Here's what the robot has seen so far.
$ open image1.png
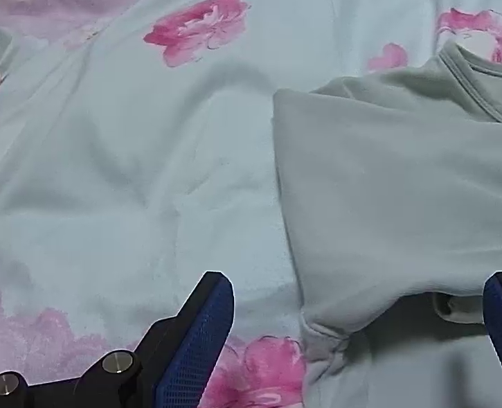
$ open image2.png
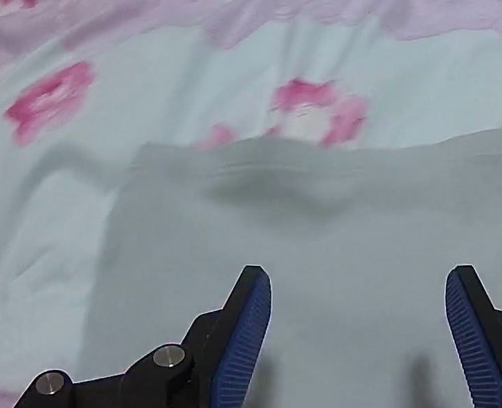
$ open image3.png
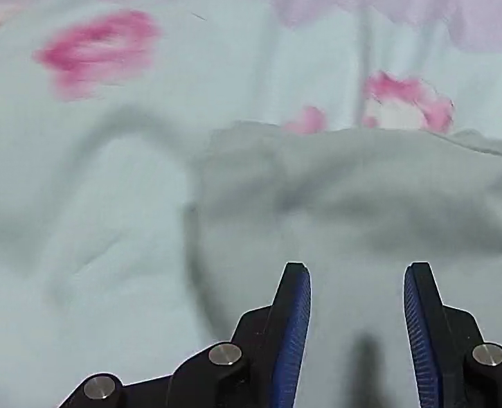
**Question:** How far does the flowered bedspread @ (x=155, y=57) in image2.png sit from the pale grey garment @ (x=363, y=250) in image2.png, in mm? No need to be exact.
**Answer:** about 194mm

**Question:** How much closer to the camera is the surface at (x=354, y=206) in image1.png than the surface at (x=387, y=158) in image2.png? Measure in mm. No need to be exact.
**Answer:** 39mm

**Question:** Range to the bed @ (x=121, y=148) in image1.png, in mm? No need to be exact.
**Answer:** about 230mm

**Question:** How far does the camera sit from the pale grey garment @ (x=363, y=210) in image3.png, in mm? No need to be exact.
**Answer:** about 172mm

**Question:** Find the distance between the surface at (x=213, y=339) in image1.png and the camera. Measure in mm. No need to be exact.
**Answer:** about 106mm

